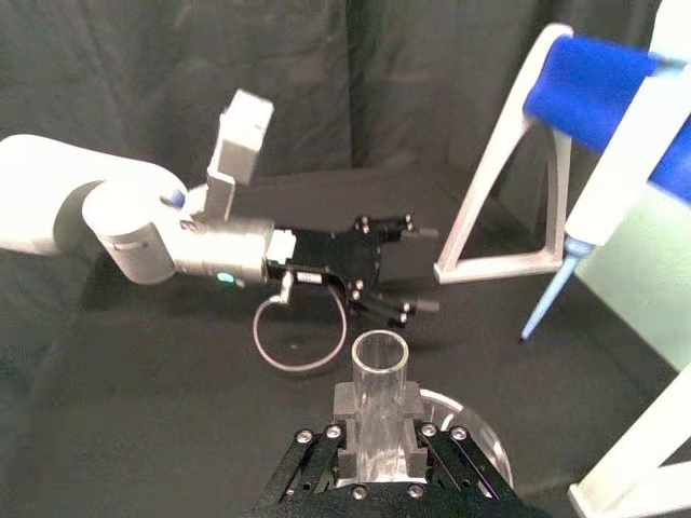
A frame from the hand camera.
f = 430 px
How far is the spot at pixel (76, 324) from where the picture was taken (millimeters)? 459
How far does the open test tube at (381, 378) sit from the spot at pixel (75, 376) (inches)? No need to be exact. 15
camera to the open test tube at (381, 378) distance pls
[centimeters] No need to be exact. 13
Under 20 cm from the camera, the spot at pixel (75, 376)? Nope.
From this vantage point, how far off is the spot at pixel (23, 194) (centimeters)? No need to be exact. 35
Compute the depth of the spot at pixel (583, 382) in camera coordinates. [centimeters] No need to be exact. 40
